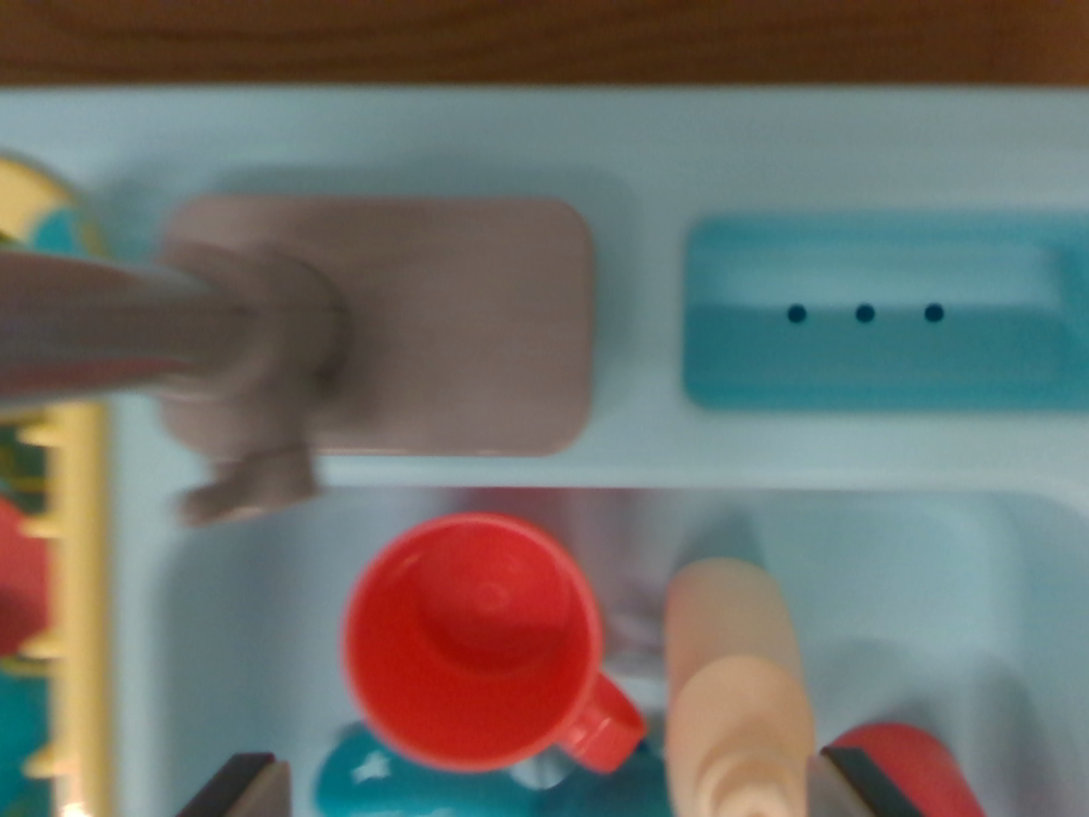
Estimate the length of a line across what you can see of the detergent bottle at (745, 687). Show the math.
Real span ≈ 2.8 cm
Endpoints: (669, 687), (805, 687)
Apparent span = 805 − 669 = 136 px
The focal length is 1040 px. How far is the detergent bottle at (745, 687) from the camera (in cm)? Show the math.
Depth = focal length × real span / apparent span = 1040 × 2.8 / 136 = 21.4 cm
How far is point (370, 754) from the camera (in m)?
0.266
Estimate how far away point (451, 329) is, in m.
0.193
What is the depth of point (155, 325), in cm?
13.1
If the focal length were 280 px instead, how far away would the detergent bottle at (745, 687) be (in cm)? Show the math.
Depth = focal length × real span / apparent span = 280 × 2.8 / 136 = 5.8 cm
